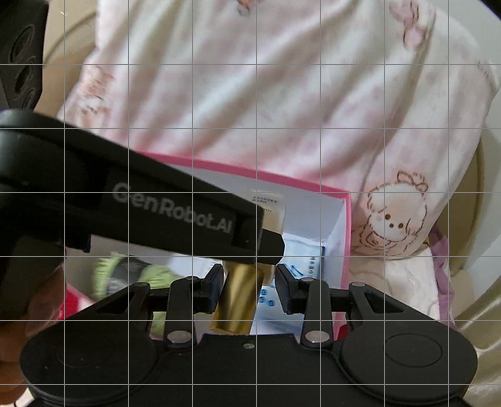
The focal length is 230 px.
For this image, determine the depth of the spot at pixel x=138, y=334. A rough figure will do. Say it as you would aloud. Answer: fifty-five millimetres
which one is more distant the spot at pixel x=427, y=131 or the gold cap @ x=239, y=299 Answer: the spot at pixel x=427, y=131
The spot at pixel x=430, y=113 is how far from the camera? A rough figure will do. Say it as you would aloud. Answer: one hundred eighty-three millimetres
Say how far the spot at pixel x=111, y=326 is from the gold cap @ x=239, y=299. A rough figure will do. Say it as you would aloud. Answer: seventy-two millimetres
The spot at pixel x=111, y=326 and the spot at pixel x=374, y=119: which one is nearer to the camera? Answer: the spot at pixel x=111, y=326
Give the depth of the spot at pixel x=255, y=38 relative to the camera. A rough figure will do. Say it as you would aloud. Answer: two hundred seven millimetres
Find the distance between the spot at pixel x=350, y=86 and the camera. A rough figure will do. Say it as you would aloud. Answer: two hundred five millimetres
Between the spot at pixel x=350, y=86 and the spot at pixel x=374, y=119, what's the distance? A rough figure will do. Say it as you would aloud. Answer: forty-five millimetres
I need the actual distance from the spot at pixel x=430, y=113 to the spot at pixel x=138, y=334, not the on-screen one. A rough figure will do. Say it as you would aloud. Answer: three hundred ten millimetres
